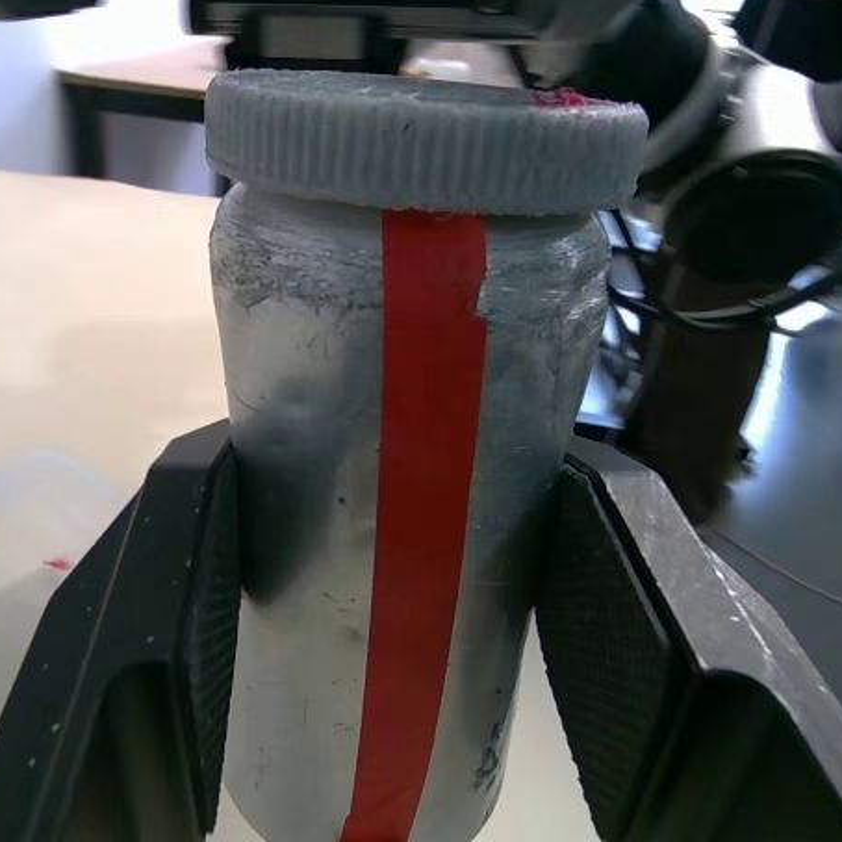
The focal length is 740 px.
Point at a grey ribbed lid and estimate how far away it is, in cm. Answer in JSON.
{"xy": [382, 141], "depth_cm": 6.3}
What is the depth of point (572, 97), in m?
0.072
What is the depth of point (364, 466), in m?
0.072
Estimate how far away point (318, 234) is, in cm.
6.7
